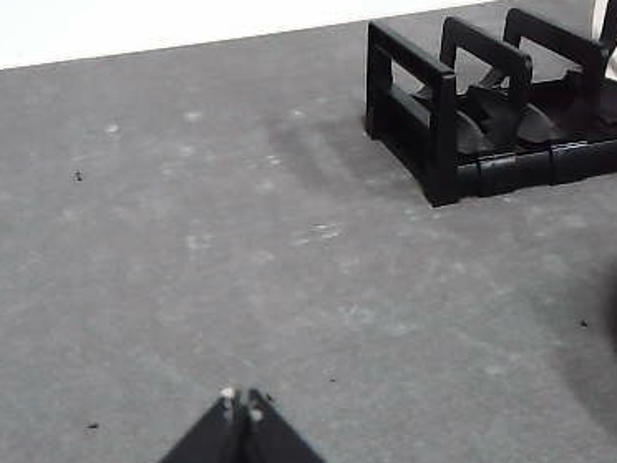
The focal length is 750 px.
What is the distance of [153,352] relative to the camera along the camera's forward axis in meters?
0.331

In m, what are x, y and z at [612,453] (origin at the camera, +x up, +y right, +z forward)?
(-0.080, 0.109, 0.281)

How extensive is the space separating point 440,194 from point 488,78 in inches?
5.63

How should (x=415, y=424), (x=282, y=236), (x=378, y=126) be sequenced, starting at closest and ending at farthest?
(x=415, y=424)
(x=282, y=236)
(x=378, y=126)

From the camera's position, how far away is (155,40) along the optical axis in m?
0.729

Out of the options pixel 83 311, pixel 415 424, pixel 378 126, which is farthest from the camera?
pixel 378 126

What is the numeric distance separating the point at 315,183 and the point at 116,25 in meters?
0.346

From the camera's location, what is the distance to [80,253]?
0.406 m

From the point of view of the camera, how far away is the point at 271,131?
0.544 meters

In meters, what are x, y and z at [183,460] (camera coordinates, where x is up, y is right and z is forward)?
(-0.031, -0.017, 0.100)

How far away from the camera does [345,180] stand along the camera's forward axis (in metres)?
0.475

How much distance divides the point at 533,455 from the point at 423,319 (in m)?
0.086

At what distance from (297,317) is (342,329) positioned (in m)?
0.022

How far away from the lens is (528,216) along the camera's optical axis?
0.430 metres

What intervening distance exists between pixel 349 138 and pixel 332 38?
0.237 m

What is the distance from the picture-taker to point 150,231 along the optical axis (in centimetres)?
42.4

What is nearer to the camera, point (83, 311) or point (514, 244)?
point (83, 311)

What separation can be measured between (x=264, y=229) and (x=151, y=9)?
38.0 cm

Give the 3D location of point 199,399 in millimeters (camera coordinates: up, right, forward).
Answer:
(-69, -45, 306)

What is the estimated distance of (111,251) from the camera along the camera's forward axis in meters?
0.407

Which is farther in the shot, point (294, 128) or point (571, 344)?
point (294, 128)

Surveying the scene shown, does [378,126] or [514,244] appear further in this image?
[378,126]

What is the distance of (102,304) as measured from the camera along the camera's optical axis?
1.192 ft
